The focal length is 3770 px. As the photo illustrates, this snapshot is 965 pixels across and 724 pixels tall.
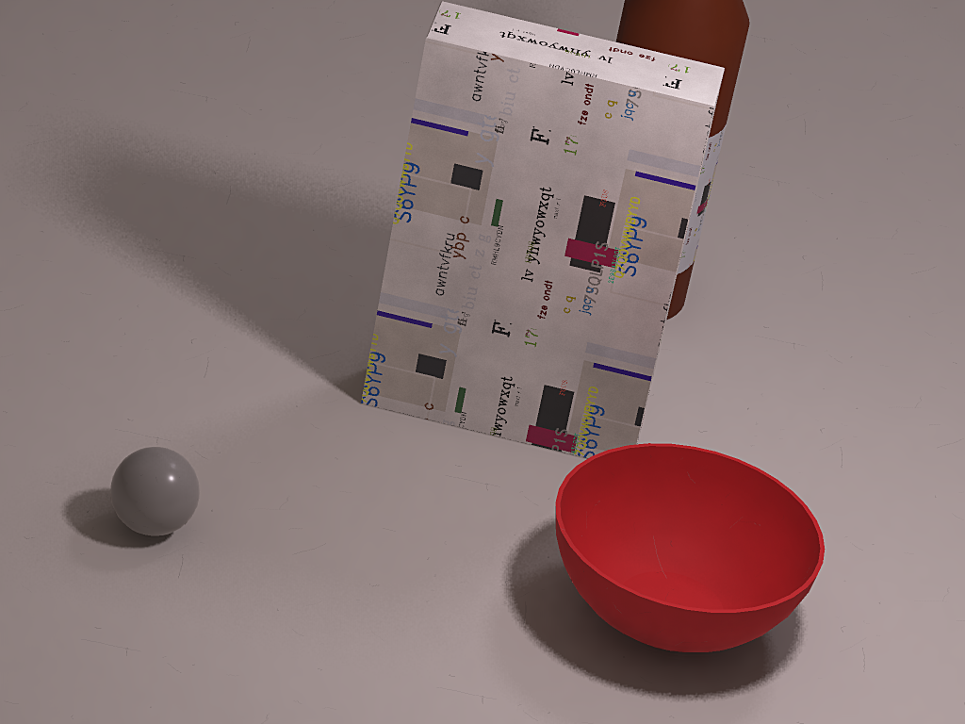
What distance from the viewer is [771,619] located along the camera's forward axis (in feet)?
7.71

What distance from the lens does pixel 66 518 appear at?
2.41m

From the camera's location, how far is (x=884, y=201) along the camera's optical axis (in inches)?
113.93

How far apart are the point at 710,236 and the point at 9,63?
0.55 m

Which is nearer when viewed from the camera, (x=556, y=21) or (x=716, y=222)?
(x=716, y=222)

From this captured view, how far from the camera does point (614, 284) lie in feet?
8.12

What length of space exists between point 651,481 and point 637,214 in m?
0.18

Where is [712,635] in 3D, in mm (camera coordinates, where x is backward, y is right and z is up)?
(-2341, 143, -170)

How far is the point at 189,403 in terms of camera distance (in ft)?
8.30

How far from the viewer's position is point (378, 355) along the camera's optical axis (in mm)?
2538

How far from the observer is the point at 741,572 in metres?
2.45

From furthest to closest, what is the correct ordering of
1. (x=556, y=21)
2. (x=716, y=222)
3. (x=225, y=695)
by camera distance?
(x=556, y=21)
(x=716, y=222)
(x=225, y=695)

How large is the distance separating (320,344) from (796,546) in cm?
38.6

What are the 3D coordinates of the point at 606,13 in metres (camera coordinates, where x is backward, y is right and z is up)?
(-3.065, 0.101, 0.283)

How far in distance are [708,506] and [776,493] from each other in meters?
0.05

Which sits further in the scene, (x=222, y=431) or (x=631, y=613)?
(x=222, y=431)

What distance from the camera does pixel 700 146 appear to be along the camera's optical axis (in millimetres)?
2406
